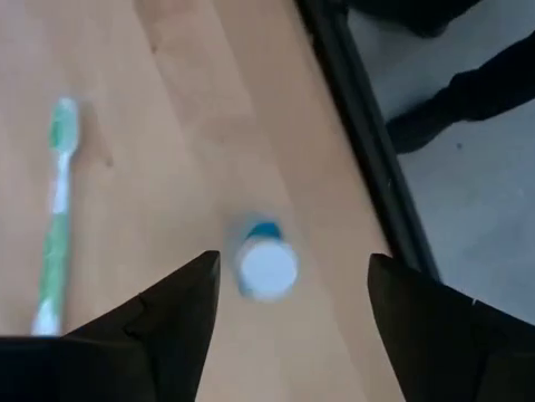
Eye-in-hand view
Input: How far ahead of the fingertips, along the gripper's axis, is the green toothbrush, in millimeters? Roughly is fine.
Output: 108mm
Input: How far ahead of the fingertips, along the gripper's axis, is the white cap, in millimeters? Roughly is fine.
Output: 28mm
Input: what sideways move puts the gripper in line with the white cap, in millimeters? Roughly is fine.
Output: 7mm left
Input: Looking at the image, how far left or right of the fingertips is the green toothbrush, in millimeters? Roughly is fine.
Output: 122mm left
